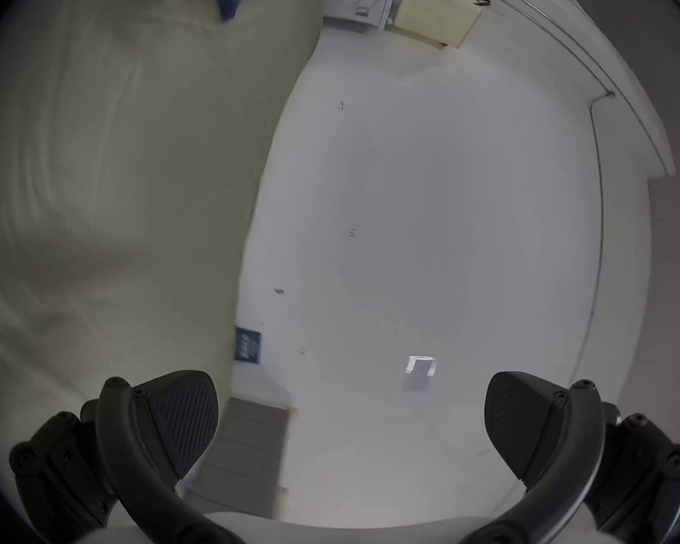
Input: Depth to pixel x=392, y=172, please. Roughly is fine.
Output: Roughly 111 cm.
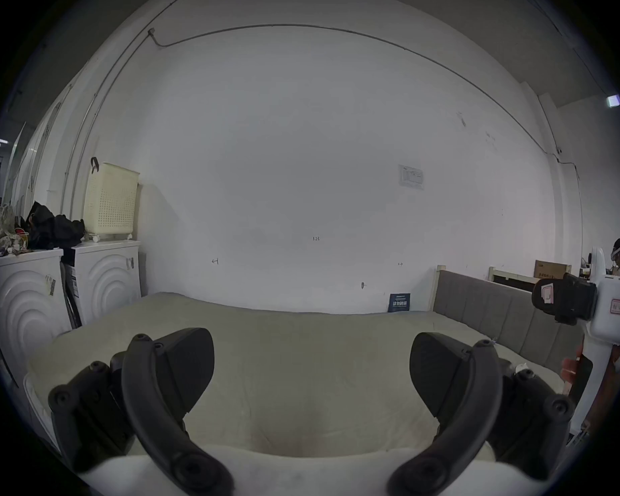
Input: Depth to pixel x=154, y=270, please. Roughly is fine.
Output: Roughly 112 cm.
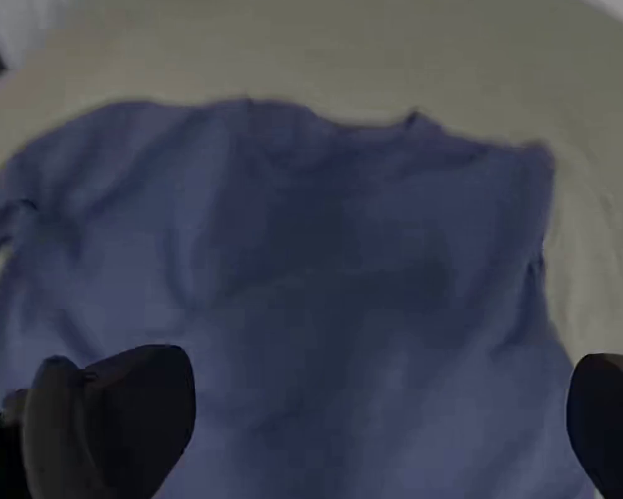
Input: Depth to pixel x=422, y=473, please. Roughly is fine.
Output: Roughly 19 cm.
